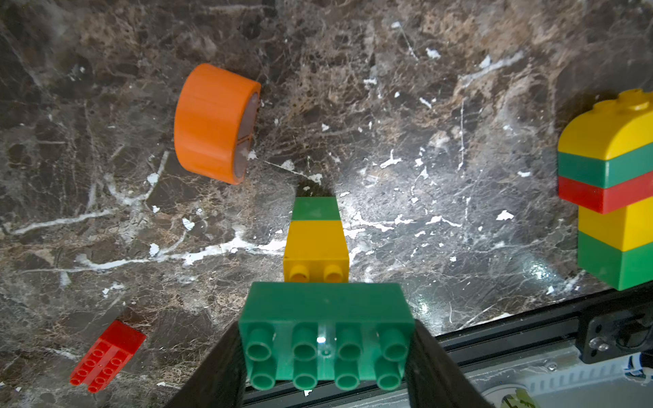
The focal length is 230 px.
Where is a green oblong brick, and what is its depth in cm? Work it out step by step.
Position in the image: (311, 207)
Opposite edges: (293, 208), (337, 208)
Apparent span = 337 - 293 = 44 px
Actual span ≈ 3.0 cm
Depth = focal length * actual span / apparent span = 230 * 3.0 / 44 = 15.7 cm
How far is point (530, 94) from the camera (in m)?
0.16
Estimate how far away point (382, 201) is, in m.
0.18
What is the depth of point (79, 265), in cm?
19.1
